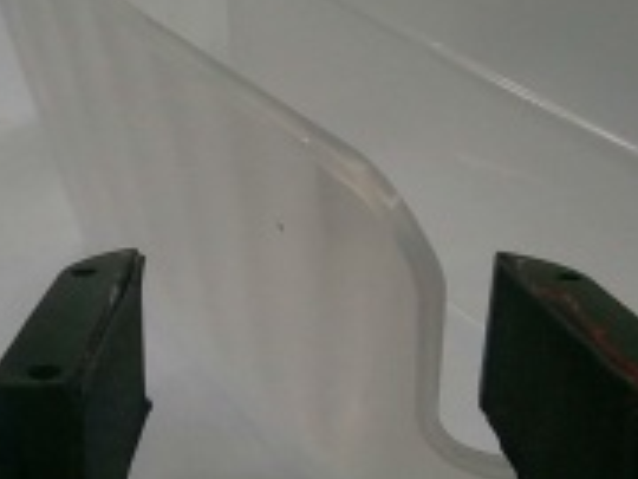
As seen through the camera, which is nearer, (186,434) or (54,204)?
(186,434)

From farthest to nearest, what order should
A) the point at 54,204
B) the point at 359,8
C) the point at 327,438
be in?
the point at 54,204 → the point at 359,8 → the point at 327,438

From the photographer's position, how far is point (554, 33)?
0.187 meters

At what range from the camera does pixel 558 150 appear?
143 mm

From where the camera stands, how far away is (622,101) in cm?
18.2

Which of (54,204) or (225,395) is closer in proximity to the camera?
(225,395)

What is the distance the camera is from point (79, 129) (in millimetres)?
135

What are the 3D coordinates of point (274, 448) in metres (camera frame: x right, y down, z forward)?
(-0.009, 0.043, 0.156)

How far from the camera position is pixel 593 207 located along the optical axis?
14.1cm

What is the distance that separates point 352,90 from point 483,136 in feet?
0.105

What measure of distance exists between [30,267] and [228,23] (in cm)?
7.8

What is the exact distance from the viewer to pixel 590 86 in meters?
0.185

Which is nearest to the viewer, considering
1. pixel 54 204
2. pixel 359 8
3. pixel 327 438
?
pixel 327 438

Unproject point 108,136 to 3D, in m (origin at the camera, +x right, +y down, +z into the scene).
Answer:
(-0.035, -0.017, 0.125)

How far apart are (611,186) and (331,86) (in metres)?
0.064

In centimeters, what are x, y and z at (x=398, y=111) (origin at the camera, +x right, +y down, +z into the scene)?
(1.6, -2.6, 16.4)

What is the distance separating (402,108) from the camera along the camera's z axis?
16.3 centimetres

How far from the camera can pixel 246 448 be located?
156mm

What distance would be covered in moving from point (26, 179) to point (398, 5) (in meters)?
0.113

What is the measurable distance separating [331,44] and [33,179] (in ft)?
0.315

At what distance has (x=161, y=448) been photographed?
0.154m

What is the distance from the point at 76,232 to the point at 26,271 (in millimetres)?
18
